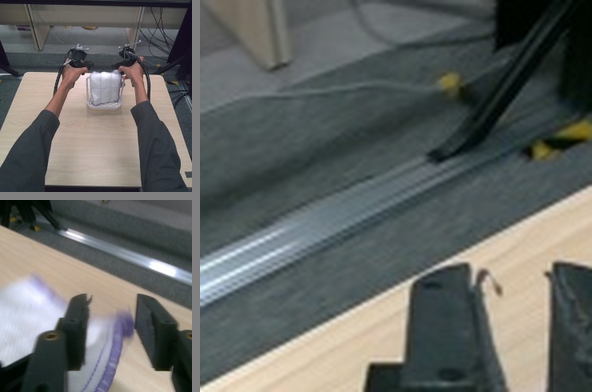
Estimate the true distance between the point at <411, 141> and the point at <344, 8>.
1.7 feet.
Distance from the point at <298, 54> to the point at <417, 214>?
1.9 feet.
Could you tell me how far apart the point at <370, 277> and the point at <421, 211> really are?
0.6 feet.
